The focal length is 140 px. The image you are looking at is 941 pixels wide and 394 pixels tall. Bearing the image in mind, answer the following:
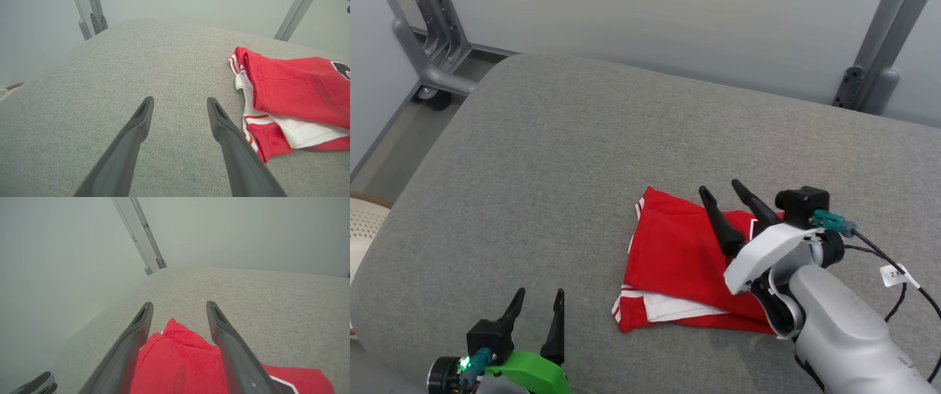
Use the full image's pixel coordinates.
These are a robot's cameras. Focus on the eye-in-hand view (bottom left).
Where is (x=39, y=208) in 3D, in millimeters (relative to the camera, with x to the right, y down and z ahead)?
(-557, -355, 518)

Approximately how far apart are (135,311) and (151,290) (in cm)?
9.2

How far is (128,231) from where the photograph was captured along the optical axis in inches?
33.64

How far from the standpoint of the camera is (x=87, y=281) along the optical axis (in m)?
0.724

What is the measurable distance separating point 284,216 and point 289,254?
0.453ft

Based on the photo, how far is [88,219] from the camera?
2.229 ft

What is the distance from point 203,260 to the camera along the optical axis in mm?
782

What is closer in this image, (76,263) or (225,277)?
(225,277)

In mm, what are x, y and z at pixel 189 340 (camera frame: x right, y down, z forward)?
(22, 69, 203)

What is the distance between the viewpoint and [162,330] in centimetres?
26.5

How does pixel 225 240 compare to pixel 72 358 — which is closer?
pixel 72 358

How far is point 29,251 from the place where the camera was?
0.507m

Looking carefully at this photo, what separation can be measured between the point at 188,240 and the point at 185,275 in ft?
1.376

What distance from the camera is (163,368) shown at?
0.588ft

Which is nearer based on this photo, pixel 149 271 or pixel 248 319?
pixel 248 319

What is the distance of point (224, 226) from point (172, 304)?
46.7 centimetres

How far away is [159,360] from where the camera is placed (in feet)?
0.614
